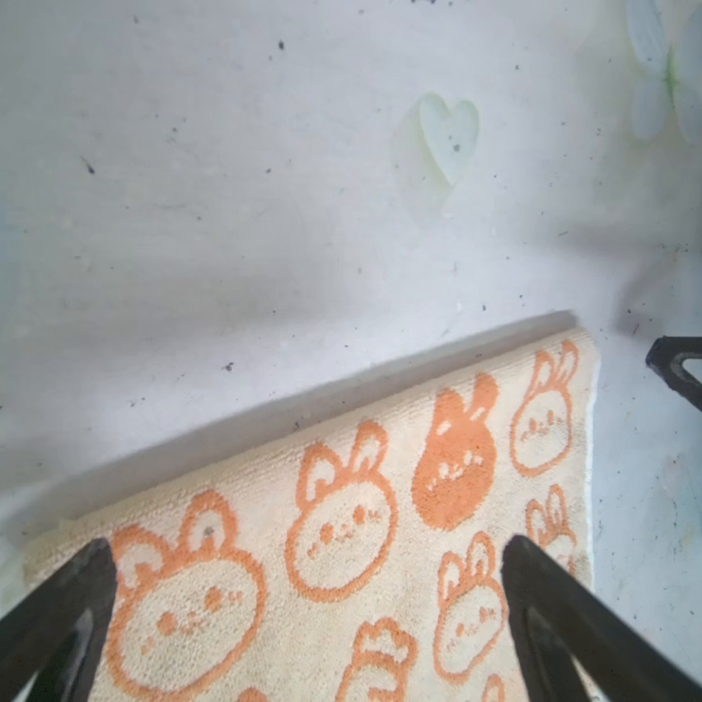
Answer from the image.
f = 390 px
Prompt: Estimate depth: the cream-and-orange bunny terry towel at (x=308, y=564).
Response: about 15.1 centimetres

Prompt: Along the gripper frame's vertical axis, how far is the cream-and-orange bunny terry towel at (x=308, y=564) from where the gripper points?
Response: down: 5.2 centimetres

